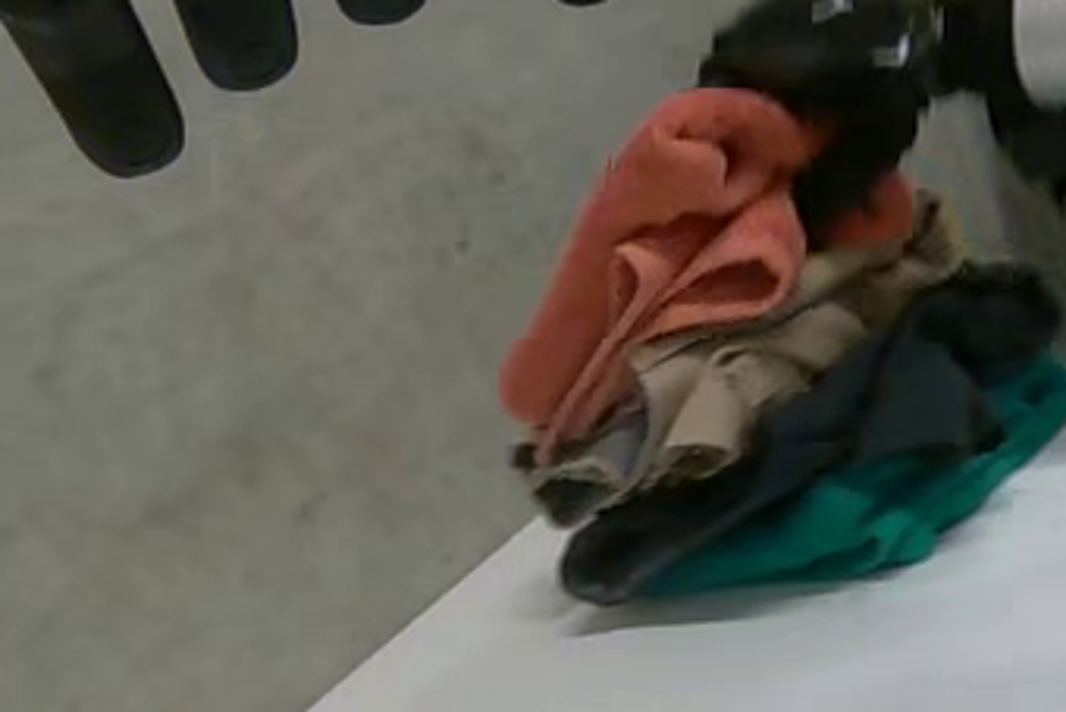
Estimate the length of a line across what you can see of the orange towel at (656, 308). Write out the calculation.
Physical size ~ 17.2 cm
Opposite edges: (598, 424), (764, 97)
Size in pixels = sqrt((764 - 598)**2 + (424 - 97)**2) = 367 px
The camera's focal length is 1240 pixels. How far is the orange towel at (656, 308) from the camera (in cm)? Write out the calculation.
Depth = focal length * physical size / size in pixels = 1240 * 17.2 / 367 = 58.1 cm
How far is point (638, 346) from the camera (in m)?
0.57
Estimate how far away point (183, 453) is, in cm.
75.8
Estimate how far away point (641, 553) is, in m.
0.62
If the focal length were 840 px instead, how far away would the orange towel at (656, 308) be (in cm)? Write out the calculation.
Depth = focal length * physical size / size in pixels = 840 * 17.2 / 367 = 39.4 cm
